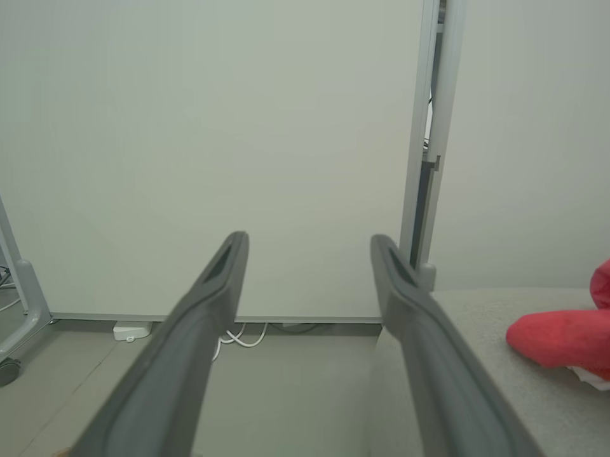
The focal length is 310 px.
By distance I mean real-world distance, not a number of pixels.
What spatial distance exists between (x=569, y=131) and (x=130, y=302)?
1.12 meters

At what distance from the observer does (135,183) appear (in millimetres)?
709

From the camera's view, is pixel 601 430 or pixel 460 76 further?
pixel 460 76

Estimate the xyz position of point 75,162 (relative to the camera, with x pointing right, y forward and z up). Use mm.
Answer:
(-518, 697, 150)

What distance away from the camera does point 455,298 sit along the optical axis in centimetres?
44.0

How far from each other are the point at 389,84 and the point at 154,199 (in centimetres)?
57.3

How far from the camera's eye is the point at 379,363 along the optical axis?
1.475ft

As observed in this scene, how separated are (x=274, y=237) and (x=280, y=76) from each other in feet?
1.15

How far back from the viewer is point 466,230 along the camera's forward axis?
71.3 centimetres

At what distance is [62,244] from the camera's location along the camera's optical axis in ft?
2.55

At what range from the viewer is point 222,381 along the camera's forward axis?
2.410 feet

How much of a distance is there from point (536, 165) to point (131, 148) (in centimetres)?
88.2

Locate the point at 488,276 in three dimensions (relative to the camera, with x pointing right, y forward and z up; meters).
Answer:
(0.458, 0.757, -0.120)

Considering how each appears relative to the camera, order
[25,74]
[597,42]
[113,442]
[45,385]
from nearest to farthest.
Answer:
[113,442] → [597,42] → [25,74] → [45,385]

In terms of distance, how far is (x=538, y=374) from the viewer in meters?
0.29

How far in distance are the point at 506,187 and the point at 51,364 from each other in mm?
1187

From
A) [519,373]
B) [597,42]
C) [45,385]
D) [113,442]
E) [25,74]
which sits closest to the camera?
[113,442]

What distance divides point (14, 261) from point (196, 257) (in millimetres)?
488

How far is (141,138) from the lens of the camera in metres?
0.67

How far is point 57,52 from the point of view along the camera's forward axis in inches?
24.18

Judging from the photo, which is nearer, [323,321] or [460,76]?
[460,76]

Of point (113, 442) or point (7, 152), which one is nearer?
point (113, 442)

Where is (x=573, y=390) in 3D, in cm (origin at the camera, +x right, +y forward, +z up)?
(24.4, 26.5, -14.7)
